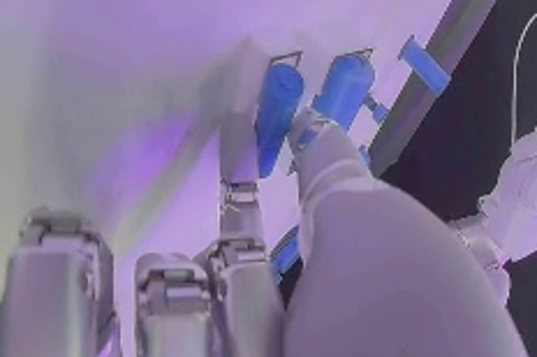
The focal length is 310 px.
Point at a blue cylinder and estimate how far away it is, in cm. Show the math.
Pixel: (348, 82)
Edge pixels: (326, 79), (364, 98)
Apparent size = sqrt((364 - 326)**2 + (98 - 79)**2) = 42 px
Real size ~ 2.0 cm
Distance = focal length * real size / apparent size = 310 * 2.0 / 42 = 14.8 cm
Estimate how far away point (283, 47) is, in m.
0.131
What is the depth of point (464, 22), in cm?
40.8
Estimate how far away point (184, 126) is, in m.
0.118
